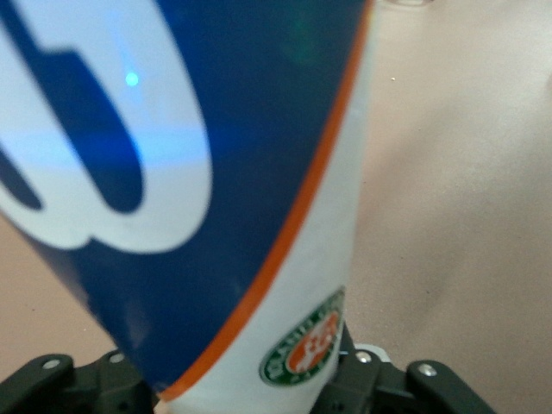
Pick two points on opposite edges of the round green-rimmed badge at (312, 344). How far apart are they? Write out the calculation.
Physical span ≈ 2.6 cm
Opposite edges: (269, 384), (342, 317)
Span in pixels = √((342 − 269)² + (384 − 317)²) = 99 px
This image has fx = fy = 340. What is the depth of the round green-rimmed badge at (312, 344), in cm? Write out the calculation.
Distance from the camera = focal length × physical span ÷ span in pixels = 340 × 2.6 ÷ 99 = 8.9 cm
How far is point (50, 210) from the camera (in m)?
0.066
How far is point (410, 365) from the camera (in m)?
0.094
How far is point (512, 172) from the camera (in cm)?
31.0
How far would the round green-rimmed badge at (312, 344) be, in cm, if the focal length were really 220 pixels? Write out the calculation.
Distance from the camera = focal length × physical span ÷ span in pixels = 220 × 2.6 ÷ 99 = 5.8 cm
